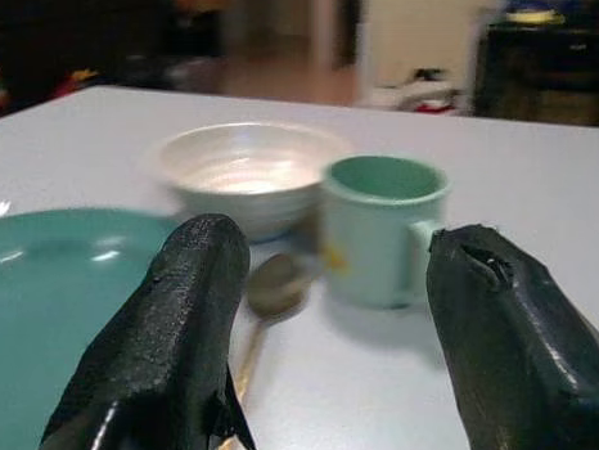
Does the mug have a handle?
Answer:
Yes, the mug has a handle.
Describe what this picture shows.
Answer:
Two black gripper fingers reach over a white table holding a green plate, a spoon, a pale green mug and a whitish bowl.
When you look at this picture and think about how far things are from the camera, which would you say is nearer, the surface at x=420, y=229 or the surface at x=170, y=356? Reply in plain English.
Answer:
For the surface at x=420, y=229 versus the surface at x=170, y=356, closer to the camera is the surface at x=170, y=356.
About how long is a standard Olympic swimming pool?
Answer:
50 metres
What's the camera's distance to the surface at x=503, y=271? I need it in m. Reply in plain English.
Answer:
Looking through the camera, the surface at x=503, y=271 is about 0.075 m away.
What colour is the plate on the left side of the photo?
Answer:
Dark green or teal
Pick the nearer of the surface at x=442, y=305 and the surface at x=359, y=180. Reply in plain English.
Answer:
In the comparison between the surface at x=442, y=305 and the surface at x=359, y=180, the closer to the camera is the surface at x=442, y=305.
